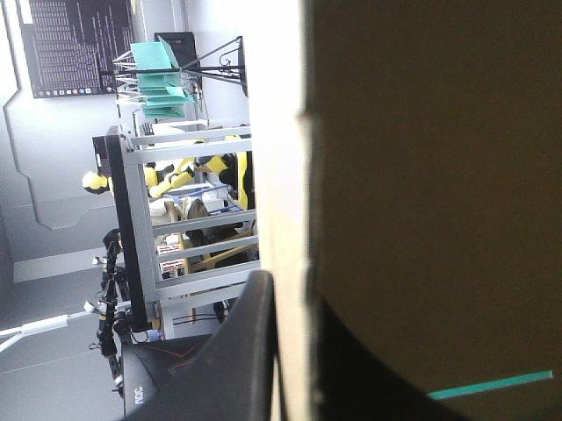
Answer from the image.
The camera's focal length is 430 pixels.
So how far away from us is point (x=140, y=276) in this picture? Answer: ~1.67 meters.
Judging by depth only, is point (x=74, y=274) nearer to the viewer than point (x=155, y=317)? (yes/no) Answer: No.
What's the depth to point (x=150, y=335)? Answer: ~1.82 meters.
Is point (x=99, y=386) less than 2 meters from the camera? (yes/no) Answer: No.
Please report the distance between the lens and point (x=20, y=401). Answer: ~3.53 meters.
Camera-to-point (x=135, y=74) range? Answer: ~3.33 meters.
